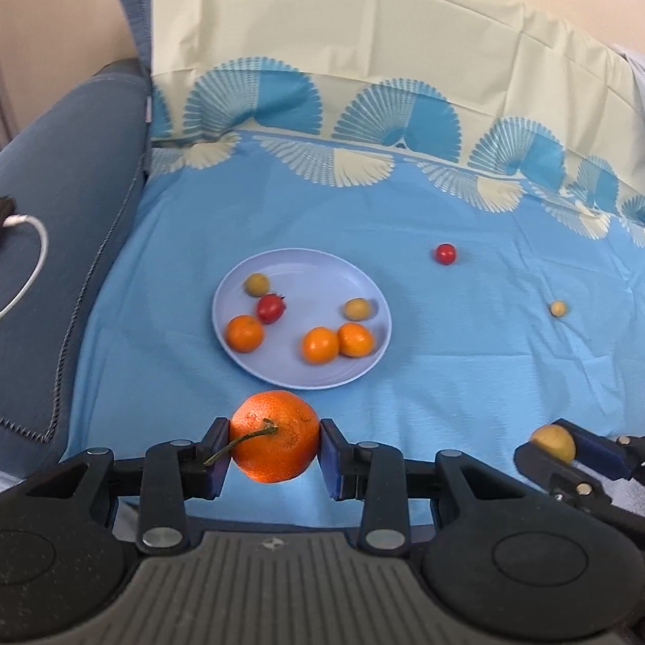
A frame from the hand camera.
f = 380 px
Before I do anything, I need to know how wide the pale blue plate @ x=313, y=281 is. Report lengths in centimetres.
19.6 centimetres
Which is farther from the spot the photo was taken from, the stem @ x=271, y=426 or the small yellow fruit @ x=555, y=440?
the small yellow fruit
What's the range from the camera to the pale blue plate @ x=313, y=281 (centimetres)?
45.8 centimetres
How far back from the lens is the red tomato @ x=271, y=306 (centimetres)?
40.8 centimetres
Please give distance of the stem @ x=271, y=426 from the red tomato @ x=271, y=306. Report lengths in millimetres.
290 millimetres
